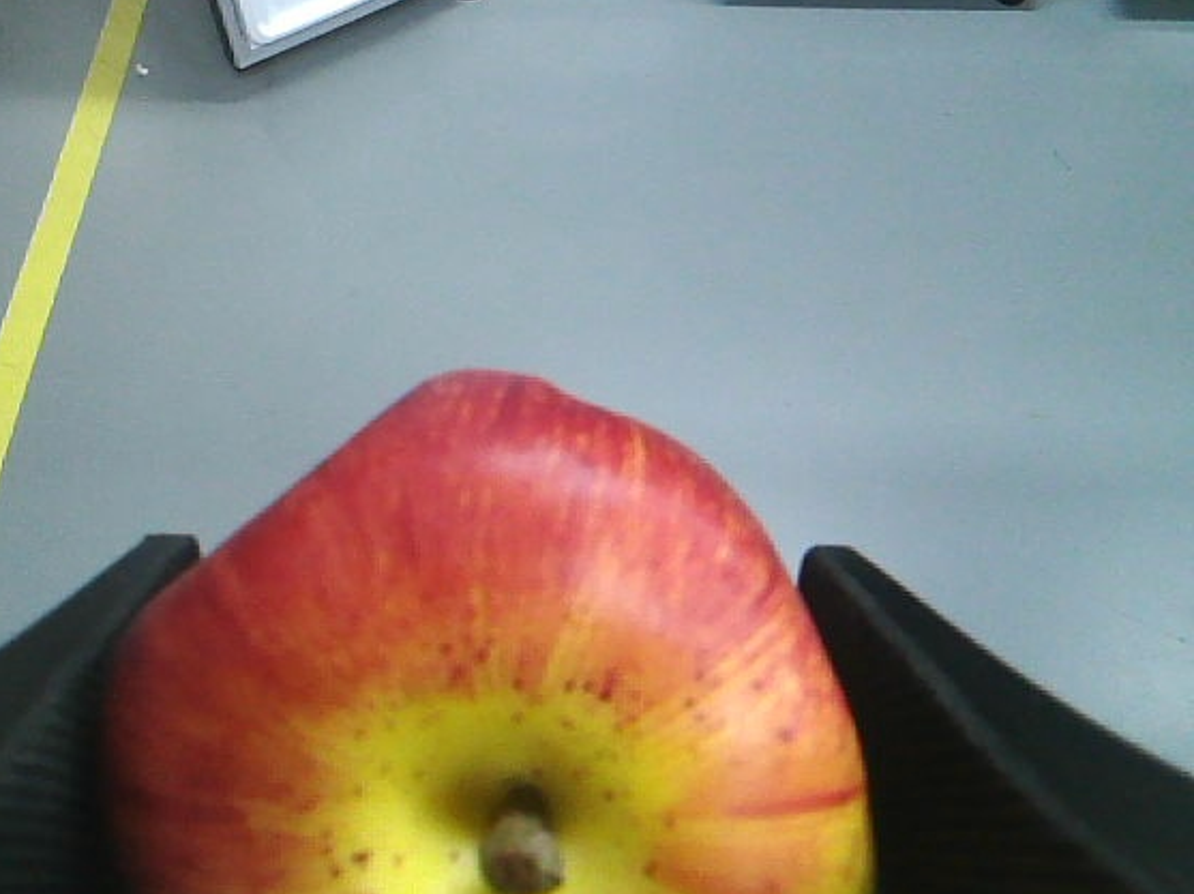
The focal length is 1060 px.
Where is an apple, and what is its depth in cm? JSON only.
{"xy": [504, 659], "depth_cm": 9.0}
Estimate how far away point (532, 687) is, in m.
0.090
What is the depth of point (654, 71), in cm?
151.5
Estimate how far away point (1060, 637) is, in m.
1.088
